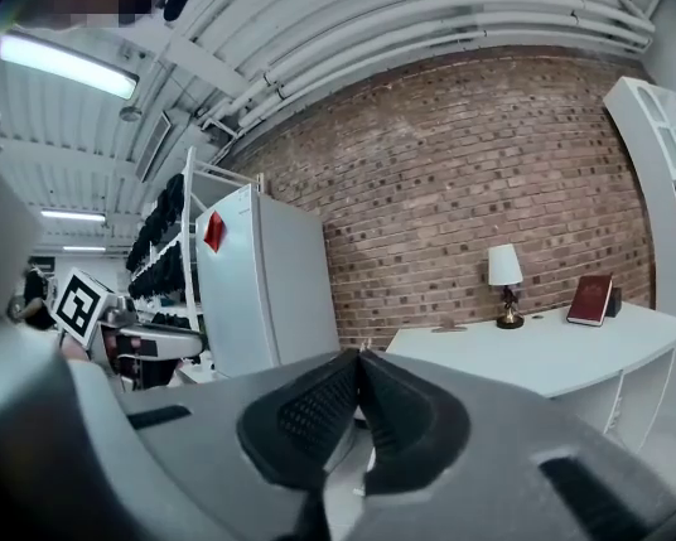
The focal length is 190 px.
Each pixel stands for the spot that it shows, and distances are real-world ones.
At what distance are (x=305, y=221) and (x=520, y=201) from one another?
3.805ft

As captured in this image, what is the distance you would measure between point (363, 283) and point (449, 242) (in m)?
0.541

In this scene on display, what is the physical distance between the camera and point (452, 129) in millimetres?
805

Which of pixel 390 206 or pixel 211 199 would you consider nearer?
pixel 390 206

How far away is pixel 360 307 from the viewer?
1.159 m

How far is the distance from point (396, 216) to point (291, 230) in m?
0.577

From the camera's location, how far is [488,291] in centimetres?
79.9

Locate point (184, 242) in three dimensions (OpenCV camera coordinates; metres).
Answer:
(-0.849, -0.137, 0.907)

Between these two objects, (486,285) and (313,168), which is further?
(313,168)

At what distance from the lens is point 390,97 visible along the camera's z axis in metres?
0.956

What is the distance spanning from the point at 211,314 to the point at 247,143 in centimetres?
175.1

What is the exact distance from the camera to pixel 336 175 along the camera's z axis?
3.887 ft

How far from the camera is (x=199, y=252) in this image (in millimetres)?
905

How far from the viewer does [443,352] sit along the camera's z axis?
65.6 centimetres

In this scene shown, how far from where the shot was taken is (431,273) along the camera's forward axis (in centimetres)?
94.1

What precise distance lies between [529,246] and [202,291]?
1.702 metres

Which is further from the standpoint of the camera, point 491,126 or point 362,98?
point 362,98

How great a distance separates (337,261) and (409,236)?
0.476 metres

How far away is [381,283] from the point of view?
1084mm

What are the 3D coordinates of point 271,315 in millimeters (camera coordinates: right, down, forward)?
(-261, 180, 733)

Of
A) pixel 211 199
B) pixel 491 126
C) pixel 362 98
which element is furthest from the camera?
pixel 211 199

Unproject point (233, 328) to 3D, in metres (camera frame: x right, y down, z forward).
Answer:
(-0.458, 0.257, 0.783)

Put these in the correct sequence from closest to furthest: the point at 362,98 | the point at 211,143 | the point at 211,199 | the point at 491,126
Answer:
the point at 491,126 < the point at 362,98 < the point at 211,199 < the point at 211,143
